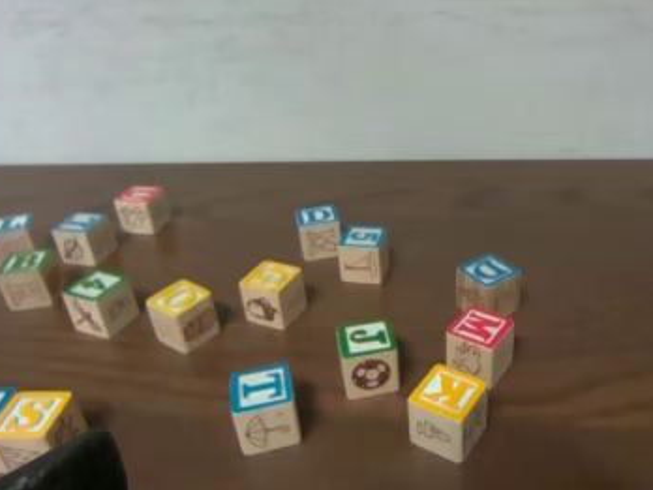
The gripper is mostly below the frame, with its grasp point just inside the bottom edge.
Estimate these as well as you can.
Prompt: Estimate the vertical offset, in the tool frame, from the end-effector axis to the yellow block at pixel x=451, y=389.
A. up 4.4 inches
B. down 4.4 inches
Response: B.

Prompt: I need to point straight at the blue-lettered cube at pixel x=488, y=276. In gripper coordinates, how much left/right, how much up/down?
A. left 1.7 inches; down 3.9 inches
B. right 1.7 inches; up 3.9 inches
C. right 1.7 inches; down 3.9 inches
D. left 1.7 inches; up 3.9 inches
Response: C.

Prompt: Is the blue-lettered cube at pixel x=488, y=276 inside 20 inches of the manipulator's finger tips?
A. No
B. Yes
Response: B.

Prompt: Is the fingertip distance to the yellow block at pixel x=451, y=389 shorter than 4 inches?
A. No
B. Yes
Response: A.

